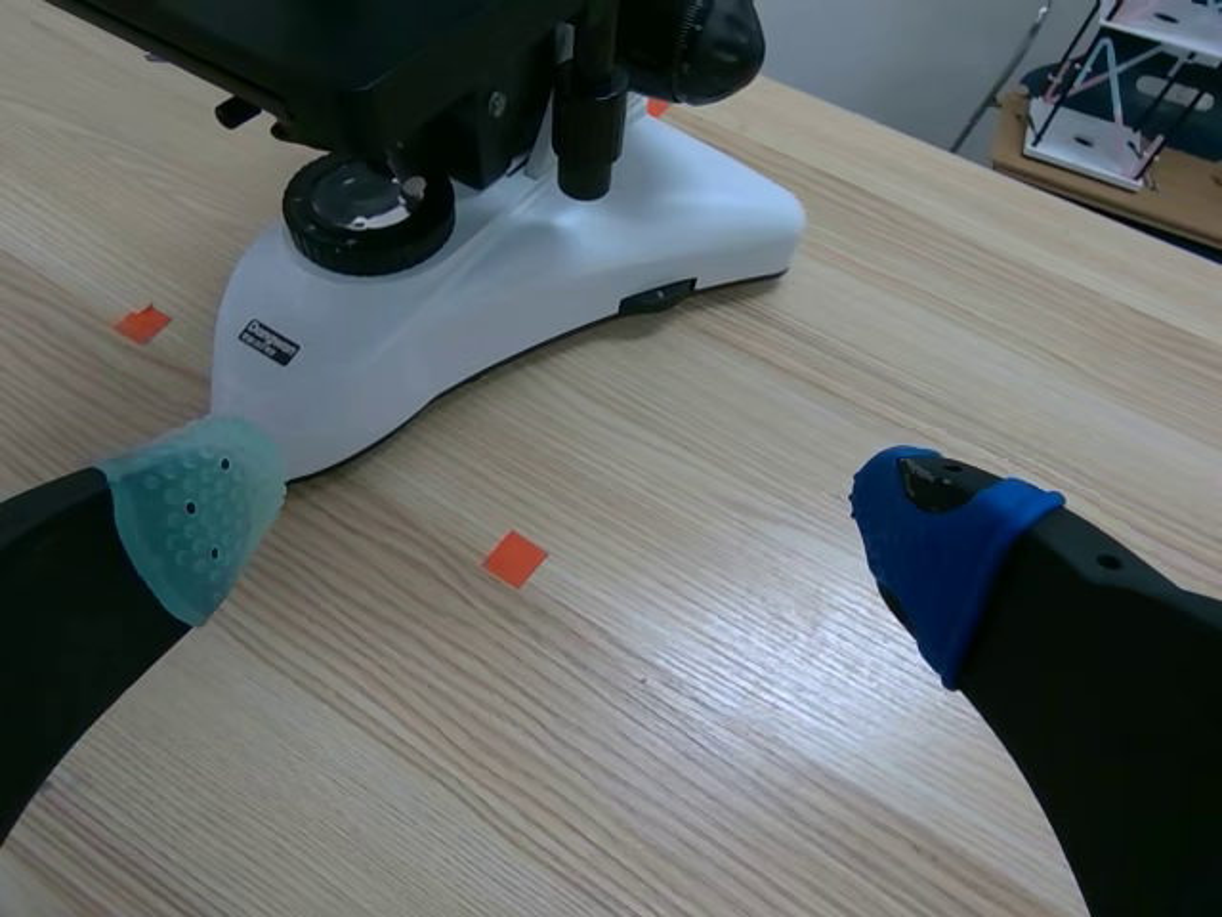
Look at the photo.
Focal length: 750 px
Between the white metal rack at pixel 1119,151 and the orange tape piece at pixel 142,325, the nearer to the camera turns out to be the orange tape piece.
